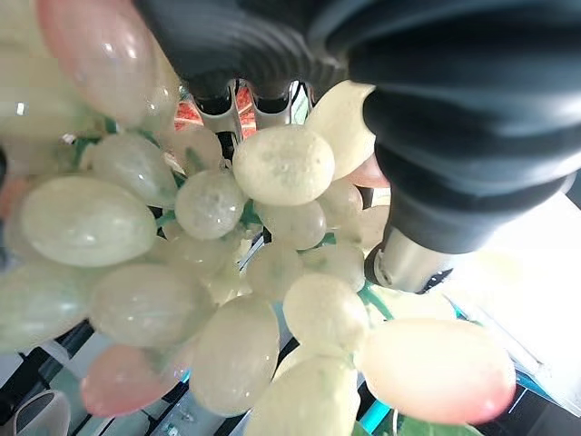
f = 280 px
**Question:** what depth is the spot at 261,169 at
A: 83 mm B: 286 mm C: 154 mm D: 45 mm
**Answer:** A

**Question:** Where along the depth axis is the spot at 148,390, counting from the camera?
A: 88 mm B: 61 mm C: 43 mm
**Answer:** A

**Question:** If I'm looking through this camera, how far away is the spot at 101,391?
A: 82 mm B: 44 mm
**Answer:** A

**Question:** Based on this photo, what's the distance between the spot at 88,380 and the spot at 339,409?
A: 32 mm B: 48 mm C: 73 mm
**Answer:** C

**Question:** Compute the norm of the vector from the spot at 384,285 to the spot at 160,87.
A: 93 mm B: 191 mm C: 64 mm D: 133 mm
**Answer:** A

